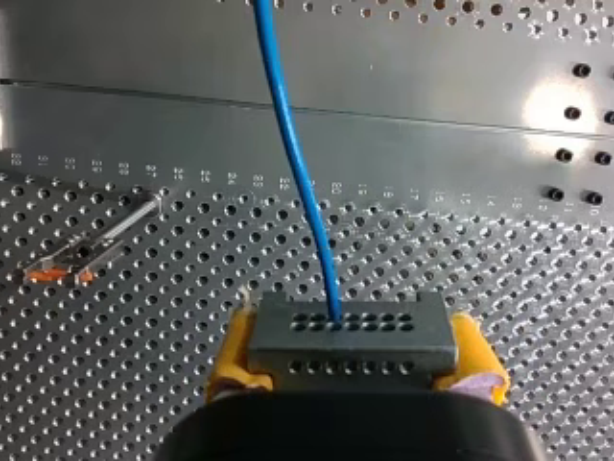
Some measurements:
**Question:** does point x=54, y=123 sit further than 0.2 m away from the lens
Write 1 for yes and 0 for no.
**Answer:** 1

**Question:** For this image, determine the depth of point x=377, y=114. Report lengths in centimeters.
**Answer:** approx. 42.4 cm

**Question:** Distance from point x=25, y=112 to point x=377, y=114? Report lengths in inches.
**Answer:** approx. 10.0 in

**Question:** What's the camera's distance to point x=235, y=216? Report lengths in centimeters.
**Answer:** approx. 45.1 cm

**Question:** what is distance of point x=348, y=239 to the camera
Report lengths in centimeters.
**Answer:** approx. 45.1 cm

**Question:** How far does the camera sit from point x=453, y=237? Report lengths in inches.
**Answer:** approx. 17.6 in

